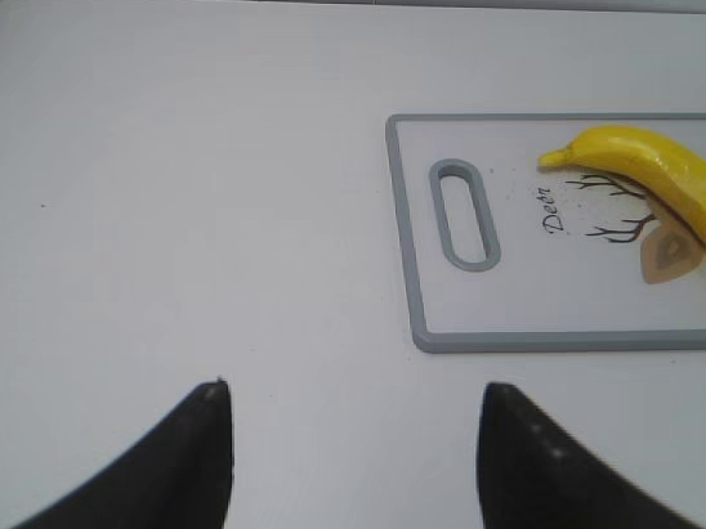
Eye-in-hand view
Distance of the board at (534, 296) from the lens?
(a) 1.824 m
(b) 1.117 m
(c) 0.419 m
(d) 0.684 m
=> c
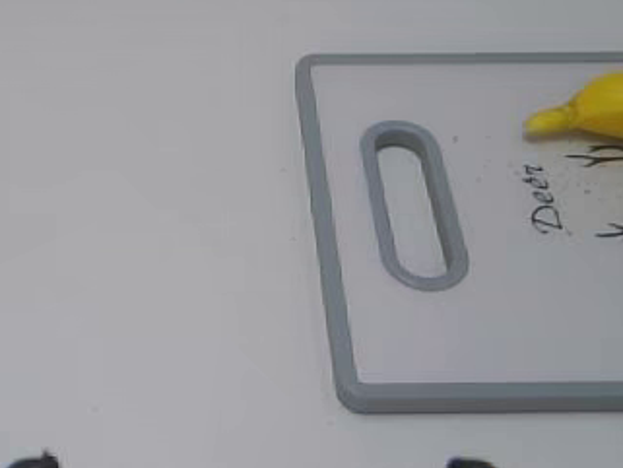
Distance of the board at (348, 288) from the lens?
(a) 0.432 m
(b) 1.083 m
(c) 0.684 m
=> a
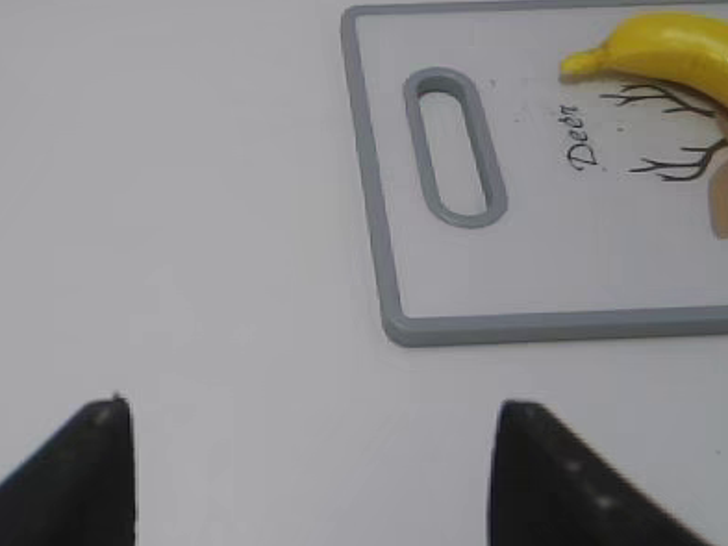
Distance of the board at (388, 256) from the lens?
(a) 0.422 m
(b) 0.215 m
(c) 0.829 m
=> a
